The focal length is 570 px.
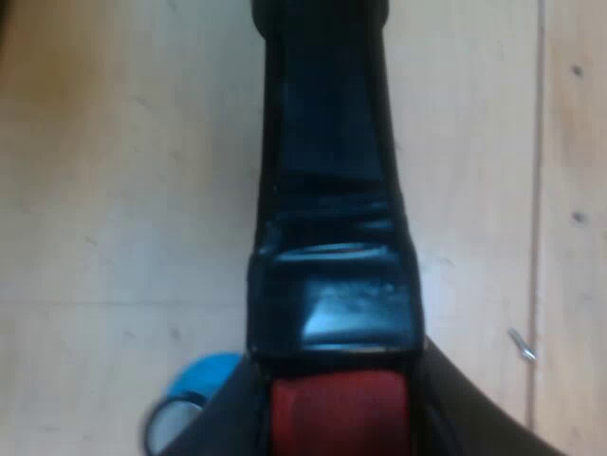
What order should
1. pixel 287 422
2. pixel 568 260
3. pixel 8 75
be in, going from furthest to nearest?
pixel 8 75
pixel 568 260
pixel 287 422

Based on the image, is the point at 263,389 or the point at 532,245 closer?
the point at 263,389

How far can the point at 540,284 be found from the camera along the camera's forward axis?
0.790ft

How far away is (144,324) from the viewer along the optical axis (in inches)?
9.52

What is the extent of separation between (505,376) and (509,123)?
11.0 centimetres

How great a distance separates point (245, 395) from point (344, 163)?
0.134ft

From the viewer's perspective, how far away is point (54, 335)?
242 mm

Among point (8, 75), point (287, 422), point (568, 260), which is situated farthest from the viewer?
point (8, 75)

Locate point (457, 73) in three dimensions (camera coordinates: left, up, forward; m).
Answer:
(-0.067, 0.077, 0.264)

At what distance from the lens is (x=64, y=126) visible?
264mm

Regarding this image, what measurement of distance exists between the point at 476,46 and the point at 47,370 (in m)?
0.235

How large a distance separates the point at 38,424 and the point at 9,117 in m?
0.138

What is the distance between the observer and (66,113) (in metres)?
0.266

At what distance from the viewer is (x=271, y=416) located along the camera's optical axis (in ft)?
0.290

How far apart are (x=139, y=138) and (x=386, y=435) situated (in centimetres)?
21.1

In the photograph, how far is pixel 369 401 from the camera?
0.284 ft

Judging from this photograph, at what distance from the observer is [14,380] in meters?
0.238

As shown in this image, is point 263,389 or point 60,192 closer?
point 263,389

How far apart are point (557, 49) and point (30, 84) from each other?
0.798ft

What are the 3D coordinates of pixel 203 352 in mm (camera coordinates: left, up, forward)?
(45, -46, 238)

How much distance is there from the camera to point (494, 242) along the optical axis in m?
0.245

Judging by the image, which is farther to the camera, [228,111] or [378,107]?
[228,111]

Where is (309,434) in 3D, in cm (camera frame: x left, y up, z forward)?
(0.0, -2.8, 8.6)
